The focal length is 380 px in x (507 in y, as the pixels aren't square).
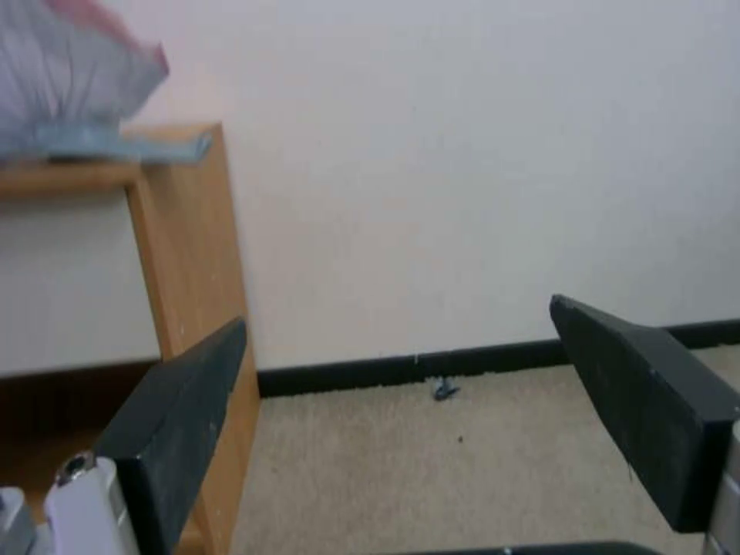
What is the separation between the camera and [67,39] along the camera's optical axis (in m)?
0.370

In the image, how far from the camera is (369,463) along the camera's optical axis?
0.714 meters

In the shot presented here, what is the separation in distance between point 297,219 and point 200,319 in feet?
0.963

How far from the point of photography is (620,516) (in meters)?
0.625

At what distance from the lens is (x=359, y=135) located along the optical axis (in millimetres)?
727

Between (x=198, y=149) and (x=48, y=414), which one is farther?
(x=48, y=414)

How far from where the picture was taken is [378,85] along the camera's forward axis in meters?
0.702

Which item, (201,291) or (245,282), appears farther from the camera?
(245,282)

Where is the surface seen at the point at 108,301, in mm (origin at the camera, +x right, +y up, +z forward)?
(-293, -19, 415)

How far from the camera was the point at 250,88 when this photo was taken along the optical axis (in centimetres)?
67.9

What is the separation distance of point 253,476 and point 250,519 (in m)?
0.073

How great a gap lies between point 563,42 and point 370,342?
23.91 inches

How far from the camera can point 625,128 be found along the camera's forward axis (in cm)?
78.0

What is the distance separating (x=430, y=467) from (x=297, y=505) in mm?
249

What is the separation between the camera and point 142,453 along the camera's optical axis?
72mm

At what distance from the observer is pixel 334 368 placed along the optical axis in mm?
883

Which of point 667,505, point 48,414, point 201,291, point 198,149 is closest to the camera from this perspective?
point 667,505

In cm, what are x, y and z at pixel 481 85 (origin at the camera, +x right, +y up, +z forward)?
(21.1, 27.7, 72.2)

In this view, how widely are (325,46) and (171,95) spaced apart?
28.4cm

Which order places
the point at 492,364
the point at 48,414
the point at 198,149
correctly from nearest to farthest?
the point at 198,149
the point at 48,414
the point at 492,364

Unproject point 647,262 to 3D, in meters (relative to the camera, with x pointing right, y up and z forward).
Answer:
(0.661, 0.027, 0.895)

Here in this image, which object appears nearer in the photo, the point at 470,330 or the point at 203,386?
the point at 203,386

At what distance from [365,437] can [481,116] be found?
1.755ft
